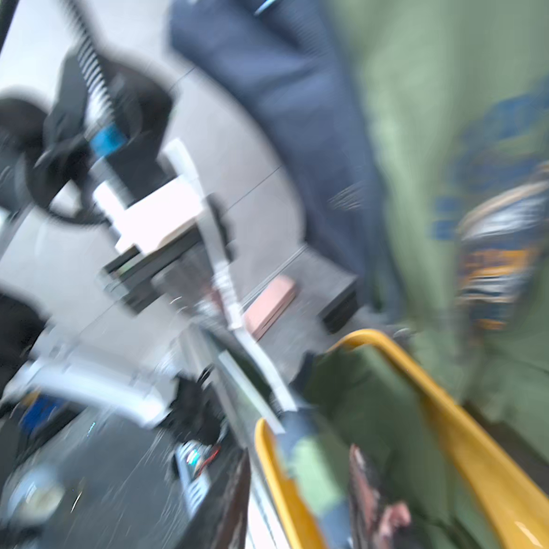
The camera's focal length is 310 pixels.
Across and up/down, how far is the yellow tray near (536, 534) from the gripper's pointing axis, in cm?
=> It's 23.9 centimetres right and 27.3 centimetres down in the gripper's frame.
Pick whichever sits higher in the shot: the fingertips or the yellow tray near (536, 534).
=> The fingertips are higher in the shot.
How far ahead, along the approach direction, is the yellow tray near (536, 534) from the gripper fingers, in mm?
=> Looks like 121 millimetres.
